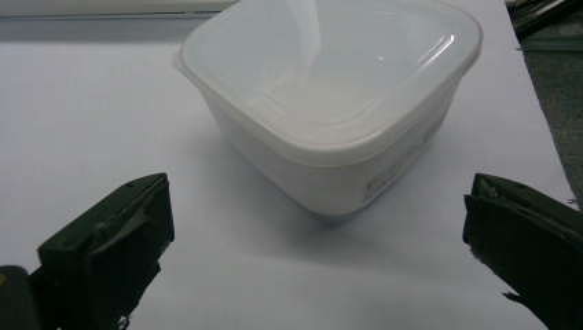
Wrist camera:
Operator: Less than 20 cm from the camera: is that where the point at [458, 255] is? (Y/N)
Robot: Y.
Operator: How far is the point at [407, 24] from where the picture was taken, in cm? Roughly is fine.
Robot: 15
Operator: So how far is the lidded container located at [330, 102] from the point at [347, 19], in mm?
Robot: 62
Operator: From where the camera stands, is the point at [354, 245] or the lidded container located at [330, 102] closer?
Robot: lidded container located at [330, 102]
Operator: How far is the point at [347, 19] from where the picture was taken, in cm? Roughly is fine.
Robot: 16
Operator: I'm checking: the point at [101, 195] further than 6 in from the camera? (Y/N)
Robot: Y.
